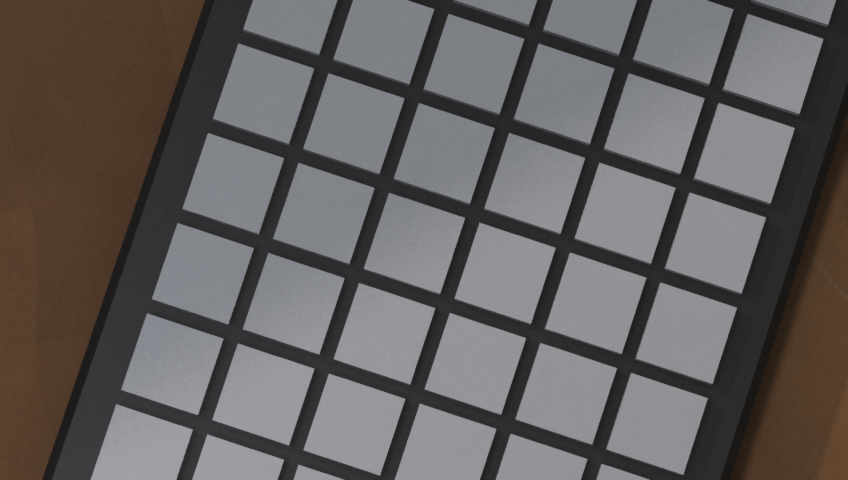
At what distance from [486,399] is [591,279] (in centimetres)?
3.2

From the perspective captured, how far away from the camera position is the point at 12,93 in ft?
2.54

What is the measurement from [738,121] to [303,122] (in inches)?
3.43

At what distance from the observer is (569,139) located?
2.498 feet

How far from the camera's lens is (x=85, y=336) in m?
0.77

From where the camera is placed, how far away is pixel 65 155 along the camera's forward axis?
77.3 centimetres

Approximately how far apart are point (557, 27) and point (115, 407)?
116mm

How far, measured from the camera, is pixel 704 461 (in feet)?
2.48

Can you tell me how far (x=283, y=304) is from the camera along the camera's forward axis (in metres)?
0.75

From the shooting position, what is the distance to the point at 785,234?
76.1 centimetres

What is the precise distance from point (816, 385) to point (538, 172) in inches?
2.87

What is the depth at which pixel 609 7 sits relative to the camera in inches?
29.97

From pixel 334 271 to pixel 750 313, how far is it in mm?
84

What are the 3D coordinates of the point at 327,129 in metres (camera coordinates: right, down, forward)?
(-0.019, -0.022, 0.757)

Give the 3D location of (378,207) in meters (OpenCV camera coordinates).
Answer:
(-0.009, -0.007, 0.759)

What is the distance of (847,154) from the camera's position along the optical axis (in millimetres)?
777

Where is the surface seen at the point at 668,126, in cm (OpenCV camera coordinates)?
(4.9, -2.3, 75.9)

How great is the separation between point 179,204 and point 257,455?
0.05m
